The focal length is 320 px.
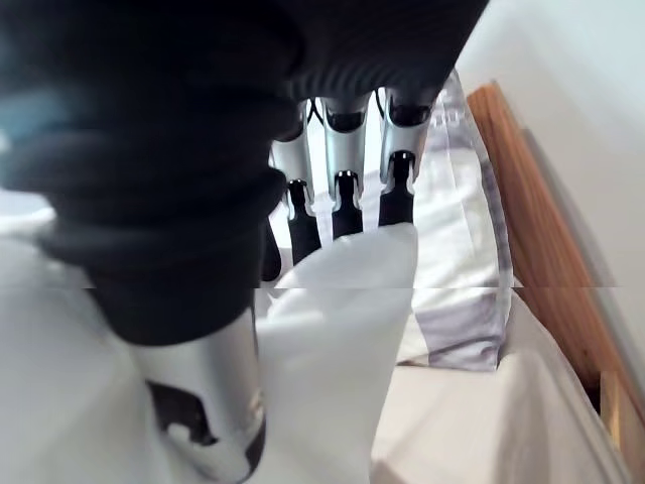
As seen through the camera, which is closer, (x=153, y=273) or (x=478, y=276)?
(x=153, y=273)

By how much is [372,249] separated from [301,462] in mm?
77

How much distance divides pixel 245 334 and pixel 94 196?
0.041m

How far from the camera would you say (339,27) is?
0.062 meters

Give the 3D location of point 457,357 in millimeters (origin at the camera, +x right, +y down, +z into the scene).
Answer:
(199, 133, 424)

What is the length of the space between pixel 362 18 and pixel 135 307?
7.2cm

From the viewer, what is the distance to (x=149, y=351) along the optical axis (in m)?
0.068

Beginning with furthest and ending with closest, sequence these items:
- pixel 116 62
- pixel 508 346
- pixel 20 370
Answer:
pixel 508 346 > pixel 20 370 > pixel 116 62

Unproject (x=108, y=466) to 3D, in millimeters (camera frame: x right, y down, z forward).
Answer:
(-43, 45, 69)

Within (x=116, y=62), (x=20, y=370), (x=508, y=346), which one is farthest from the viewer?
(x=508, y=346)

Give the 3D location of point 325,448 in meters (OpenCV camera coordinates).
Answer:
(0.006, 0.065, 0.108)

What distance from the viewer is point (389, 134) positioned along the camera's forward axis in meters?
0.132

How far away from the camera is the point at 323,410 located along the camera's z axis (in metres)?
0.103

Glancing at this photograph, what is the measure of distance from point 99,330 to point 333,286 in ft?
0.229

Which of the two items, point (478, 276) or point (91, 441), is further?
point (478, 276)

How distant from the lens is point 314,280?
4.47 inches

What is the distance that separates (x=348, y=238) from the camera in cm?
12.5

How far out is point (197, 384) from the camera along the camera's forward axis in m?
0.070

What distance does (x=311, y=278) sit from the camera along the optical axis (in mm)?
114

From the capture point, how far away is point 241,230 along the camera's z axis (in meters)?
0.064

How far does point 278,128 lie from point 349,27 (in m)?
0.024

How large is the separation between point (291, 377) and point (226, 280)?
4.8 centimetres

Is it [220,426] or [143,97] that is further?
[220,426]
